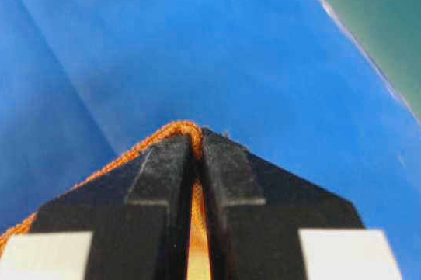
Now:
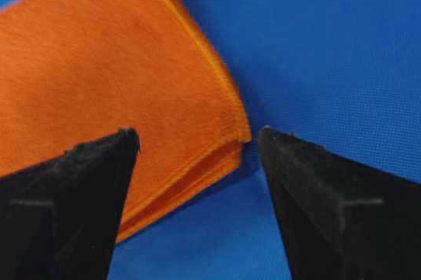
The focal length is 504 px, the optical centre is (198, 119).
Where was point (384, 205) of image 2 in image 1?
on the gripper
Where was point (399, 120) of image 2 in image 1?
hidden
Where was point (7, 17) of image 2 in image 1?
out of view
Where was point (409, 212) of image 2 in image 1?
on the gripper
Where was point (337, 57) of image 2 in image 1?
hidden
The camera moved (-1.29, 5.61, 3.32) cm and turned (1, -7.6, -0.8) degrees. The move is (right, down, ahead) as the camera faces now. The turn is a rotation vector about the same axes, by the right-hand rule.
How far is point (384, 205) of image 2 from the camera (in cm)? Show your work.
Same point in image 1: it moves with the camera, so can't triangulate
Estimated depth ≈ 8.8 cm
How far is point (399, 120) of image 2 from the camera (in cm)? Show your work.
Same point in image 1: hidden, so can't triangulate
Estimated depth ≈ 24.1 cm
